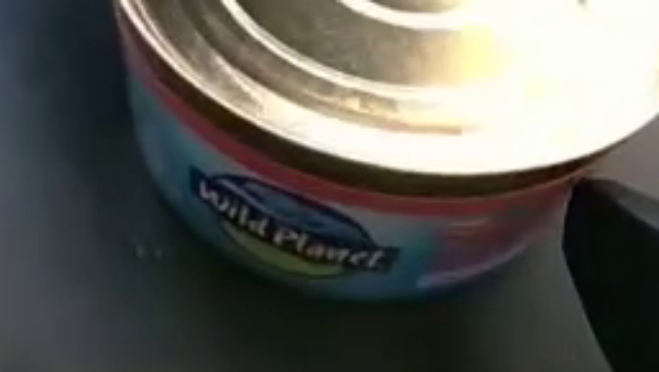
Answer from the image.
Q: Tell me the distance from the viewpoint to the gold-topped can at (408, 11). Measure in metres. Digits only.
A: 0.108
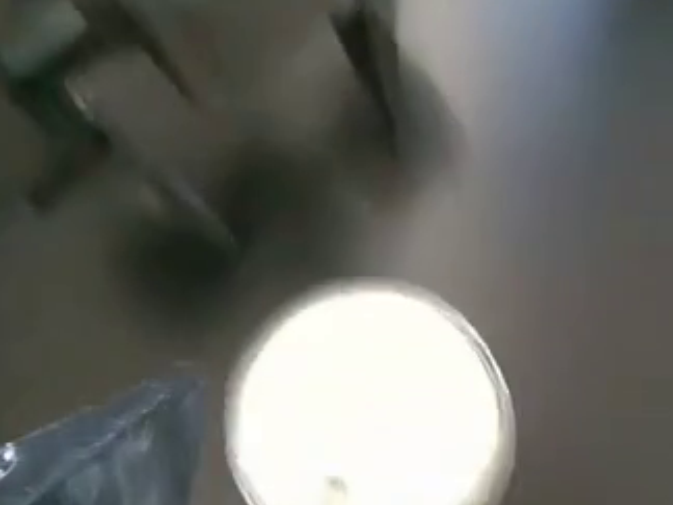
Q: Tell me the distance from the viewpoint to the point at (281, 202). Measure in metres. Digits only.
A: 0.275
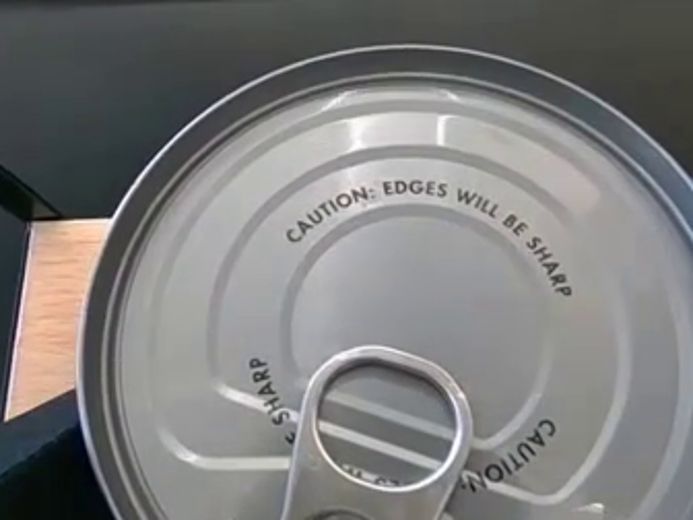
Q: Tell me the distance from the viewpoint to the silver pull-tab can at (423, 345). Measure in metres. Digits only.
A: 0.083
